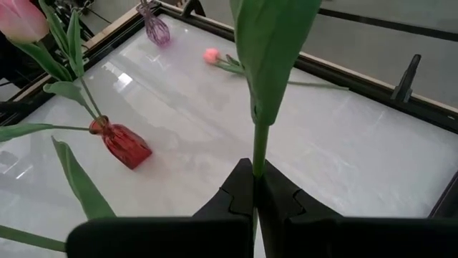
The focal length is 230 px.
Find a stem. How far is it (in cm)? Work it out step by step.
Position in the image: (261, 128)
Edge pixels: (258, 178), (262, 125)
Apparent size = √((262 − 258)² + (178 − 125)²) = 53 px
Physical size ≈ 2.0 cm
Distance from the camera = focal length × physical size ÷ apparent size = 230 × 2.0 ÷ 53 = 8.7 cm
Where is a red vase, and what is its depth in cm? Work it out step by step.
Position in the image: (126, 145)
Edge pixels: (98, 117), (142, 161)
Apparent size = √((142 − 98)² + (161 − 117)²) = 62 px
Physical size ≈ 11.5 cm
Distance from the camera = focal length × physical size ÷ apparent size = 230 × 11.5 ÷ 62 = 42.7 cm
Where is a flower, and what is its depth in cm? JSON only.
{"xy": [212, 53], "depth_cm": 55.0}
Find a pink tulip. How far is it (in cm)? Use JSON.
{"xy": [24, 27], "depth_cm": 19.8}
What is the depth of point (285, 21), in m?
0.066
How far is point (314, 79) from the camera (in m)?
0.456
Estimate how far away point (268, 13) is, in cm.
6.6
